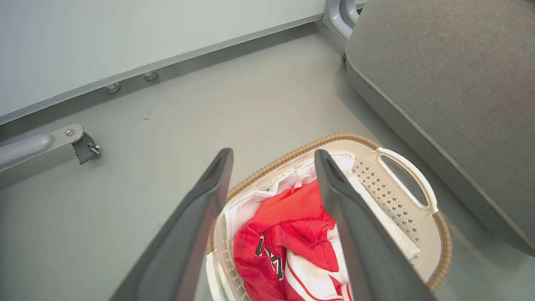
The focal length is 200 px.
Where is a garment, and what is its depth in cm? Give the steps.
Location: (290, 224)
Edge pixels: (234, 257), (327, 236)
Apparent size = sqrt((327 - 234)^2 + (257 - 236)^2) = 95 px
True size ≈ 13.6 cm
Depth = focal length * true size / apparent size = 200 * 13.6 / 95 = 28.6 cm
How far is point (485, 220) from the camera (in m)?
0.356
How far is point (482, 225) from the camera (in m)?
0.409
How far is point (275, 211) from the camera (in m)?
0.290
